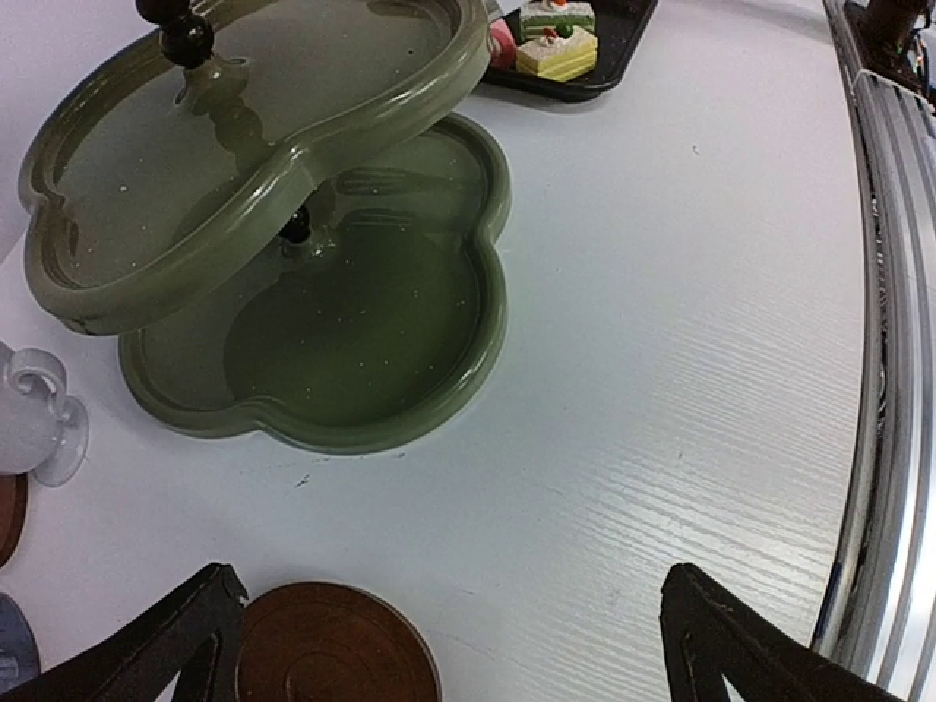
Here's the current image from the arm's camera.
Operator: To get farther from the white mug @ x=44, y=423, which way should the gripper slide sideways in the camera's view, right or left?
Robot: right
Operator: Which side should I shove the brown coaster @ x=323, y=642 from, left or right, so it slides out of the frame across the closer side edge?
Robot: right
Operator: If the robot was trying to centre the white mug @ x=44, y=423, did its aim overshoot to the left?
Robot: no
